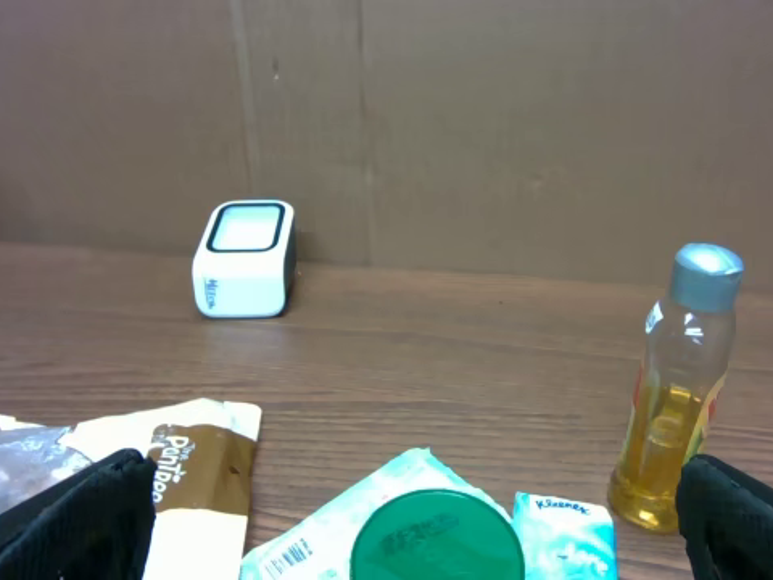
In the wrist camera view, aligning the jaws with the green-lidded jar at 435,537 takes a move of 0.1 inches right and 3.5 inches down.
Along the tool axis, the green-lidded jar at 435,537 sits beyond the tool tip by 2.5 inches.
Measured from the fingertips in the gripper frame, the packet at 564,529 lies 2.7 inches right, 6.1 inches down and 4.8 inches forward.
